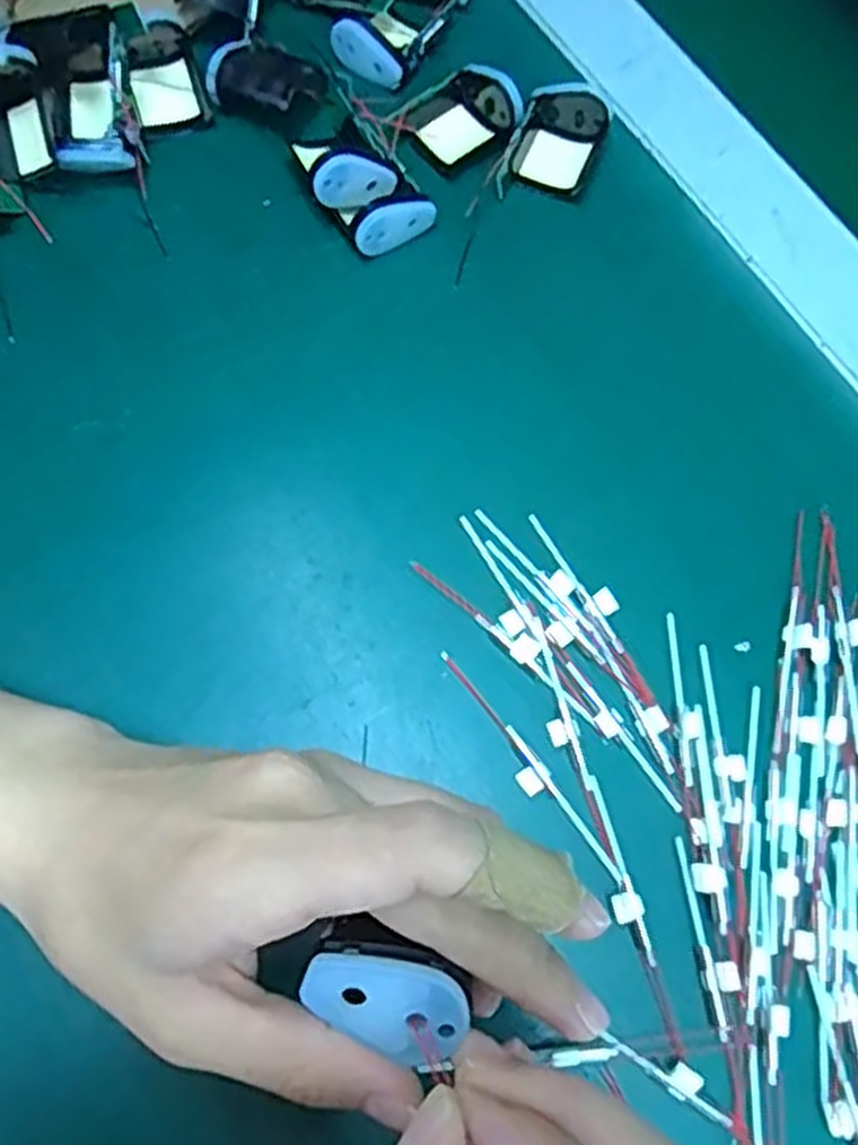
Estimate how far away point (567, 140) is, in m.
0.37
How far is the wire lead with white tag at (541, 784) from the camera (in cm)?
30.1
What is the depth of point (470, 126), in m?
0.38
